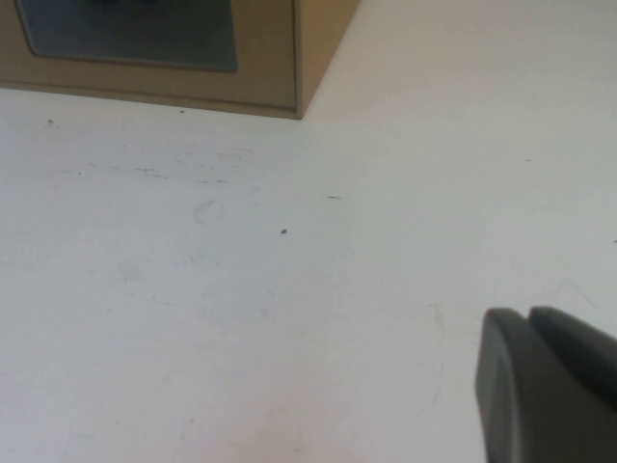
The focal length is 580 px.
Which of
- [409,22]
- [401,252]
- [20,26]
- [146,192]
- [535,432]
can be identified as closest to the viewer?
[535,432]

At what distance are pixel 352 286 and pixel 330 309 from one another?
0.021 m

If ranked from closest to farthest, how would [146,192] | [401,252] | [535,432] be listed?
1. [535,432]
2. [401,252]
3. [146,192]

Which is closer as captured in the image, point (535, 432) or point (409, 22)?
point (535, 432)

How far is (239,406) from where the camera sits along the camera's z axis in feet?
0.869

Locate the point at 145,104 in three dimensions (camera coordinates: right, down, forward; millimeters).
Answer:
(-132, -113, 496)

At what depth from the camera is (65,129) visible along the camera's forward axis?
46.7cm

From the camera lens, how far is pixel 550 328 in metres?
0.103

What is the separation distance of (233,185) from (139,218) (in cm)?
6.7

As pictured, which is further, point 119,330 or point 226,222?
point 226,222

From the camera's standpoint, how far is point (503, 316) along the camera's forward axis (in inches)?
4.31

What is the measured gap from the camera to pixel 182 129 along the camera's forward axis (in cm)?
46.1

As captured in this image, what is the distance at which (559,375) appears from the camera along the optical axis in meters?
0.086

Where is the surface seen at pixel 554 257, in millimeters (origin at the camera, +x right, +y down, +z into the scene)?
(145, 11, 335)

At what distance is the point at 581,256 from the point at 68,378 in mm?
282

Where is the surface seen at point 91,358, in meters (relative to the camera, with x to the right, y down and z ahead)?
(-0.103, 0.059, 0.289)

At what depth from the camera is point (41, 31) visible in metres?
0.477

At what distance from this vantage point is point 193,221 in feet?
1.218

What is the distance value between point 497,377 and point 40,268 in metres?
0.301

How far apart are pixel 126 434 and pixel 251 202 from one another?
17.5 cm

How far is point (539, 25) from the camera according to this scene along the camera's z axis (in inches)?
23.70

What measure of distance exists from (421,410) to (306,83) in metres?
0.283
